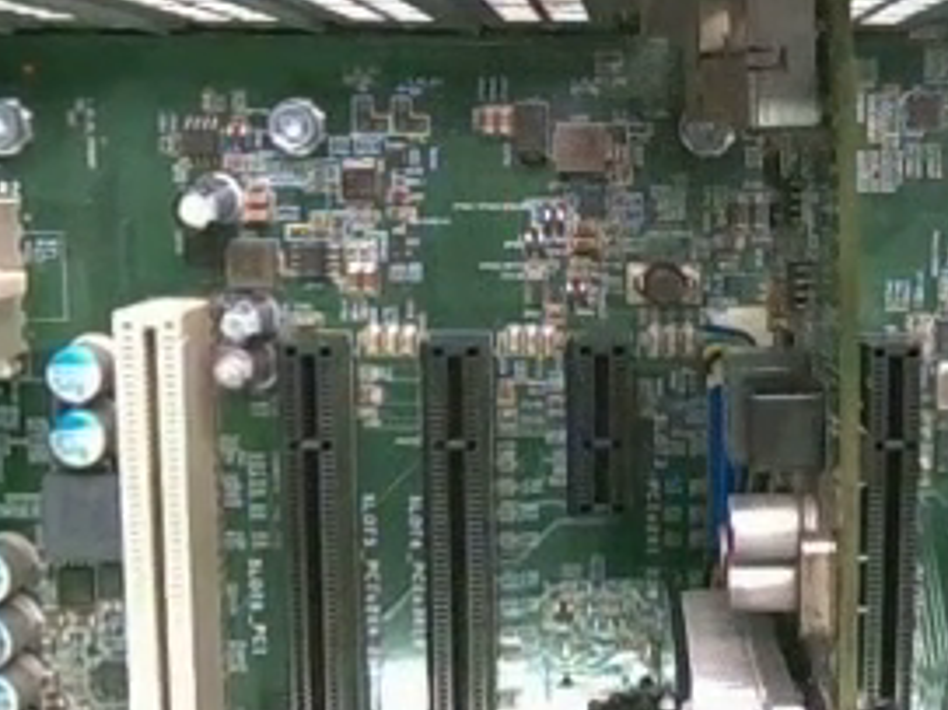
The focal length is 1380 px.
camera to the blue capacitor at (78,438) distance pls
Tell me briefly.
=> The z-distance from the camera to the blue capacitor at (78,438) is 19 centimeters.
